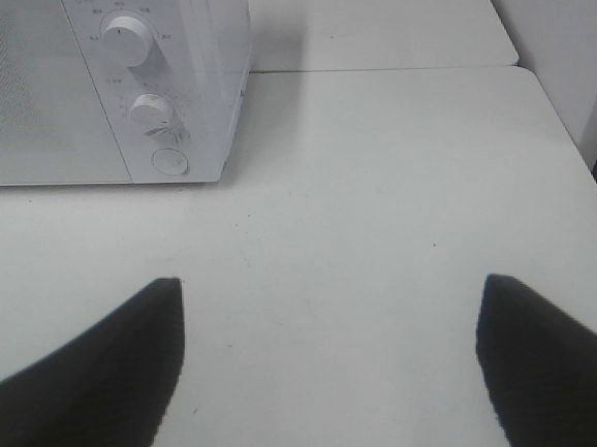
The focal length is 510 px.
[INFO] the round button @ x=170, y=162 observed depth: 53 centimetres
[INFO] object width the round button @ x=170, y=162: 3 centimetres
